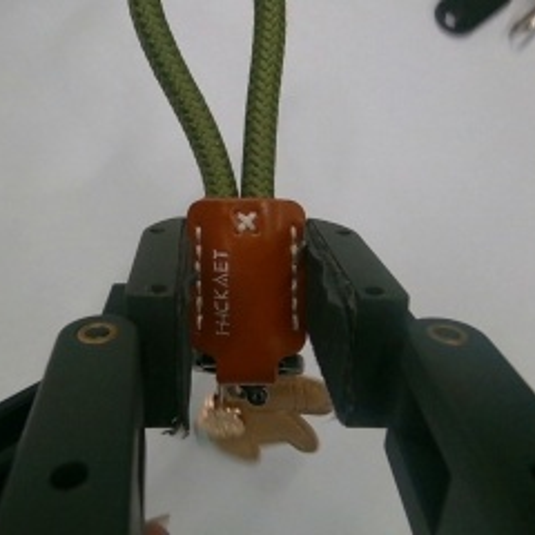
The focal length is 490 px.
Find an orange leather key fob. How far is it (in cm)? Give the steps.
Pixel: (244, 230)
Edge pixels: (246, 199), (246, 384)
Apparent span = 384 - 199 = 185 px
Actual span ~ 3.7 cm
Distance from the camera = focal length * actual span / apparent span = 490 * 3.7 / 185 = 9.8 cm
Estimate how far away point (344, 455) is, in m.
0.18
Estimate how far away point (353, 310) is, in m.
0.08
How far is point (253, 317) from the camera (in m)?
0.10
